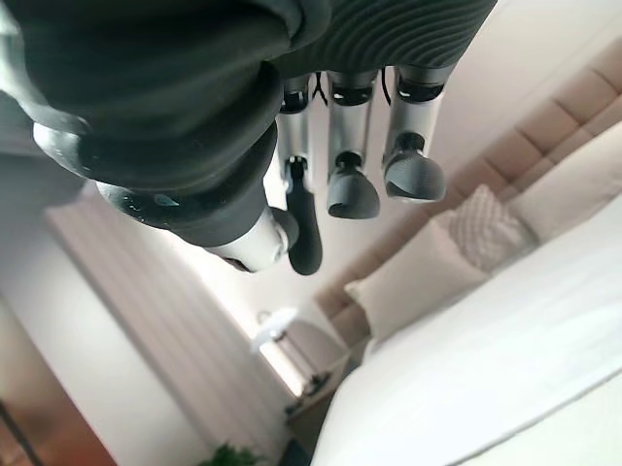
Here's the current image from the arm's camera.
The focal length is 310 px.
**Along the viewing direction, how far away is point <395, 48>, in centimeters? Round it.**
Point <395, 48> sits about 8 cm away.

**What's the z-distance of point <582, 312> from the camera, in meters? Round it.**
I'd say 0.62 m.

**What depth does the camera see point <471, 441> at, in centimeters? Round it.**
Approximately 58 cm.

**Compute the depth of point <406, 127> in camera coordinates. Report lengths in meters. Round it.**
It's roughly 0.13 m from the lens.

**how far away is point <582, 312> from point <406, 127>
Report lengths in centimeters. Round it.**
Looks like 75 cm.

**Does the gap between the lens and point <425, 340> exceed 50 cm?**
yes

